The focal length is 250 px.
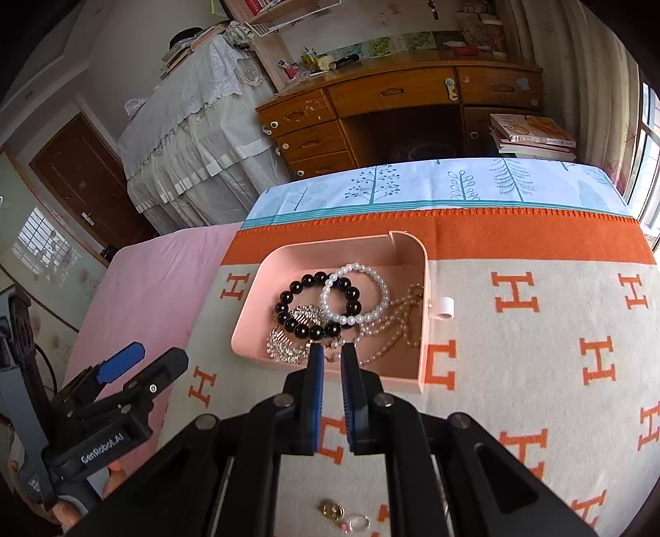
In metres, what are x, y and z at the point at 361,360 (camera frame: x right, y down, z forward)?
(0.027, 0.067, 0.216)

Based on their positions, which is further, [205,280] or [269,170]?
[269,170]

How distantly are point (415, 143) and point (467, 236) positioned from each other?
1.134 meters

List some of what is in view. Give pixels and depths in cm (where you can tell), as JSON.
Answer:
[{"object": "blanket", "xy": [515, 372], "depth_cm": 15.5}, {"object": "black bead bracelet", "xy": [315, 303]}, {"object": "chain", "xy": [402, 317]}, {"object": "pearl bracelet", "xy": [358, 293]}]

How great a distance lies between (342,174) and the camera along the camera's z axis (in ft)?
1.307

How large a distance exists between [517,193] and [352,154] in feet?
2.961

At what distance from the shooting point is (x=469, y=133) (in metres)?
0.720

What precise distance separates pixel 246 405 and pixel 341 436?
0.353 feet

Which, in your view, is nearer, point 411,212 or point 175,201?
point 411,212

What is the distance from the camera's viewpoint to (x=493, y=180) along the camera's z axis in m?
0.270

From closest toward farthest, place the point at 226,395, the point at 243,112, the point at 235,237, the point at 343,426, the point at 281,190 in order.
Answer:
the point at 343,426
the point at 226,395
the point at 235,237
the point at 281,190
the point at 243,112

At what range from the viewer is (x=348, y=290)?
0.246m

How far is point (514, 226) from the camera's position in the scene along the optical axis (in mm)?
222

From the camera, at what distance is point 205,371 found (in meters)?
0.280

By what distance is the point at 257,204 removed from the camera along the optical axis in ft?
1.483

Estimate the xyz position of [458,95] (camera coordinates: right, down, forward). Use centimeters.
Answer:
(44.4, -66.1, 61.1)

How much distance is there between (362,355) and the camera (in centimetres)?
21.8

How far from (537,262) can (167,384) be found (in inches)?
13.00
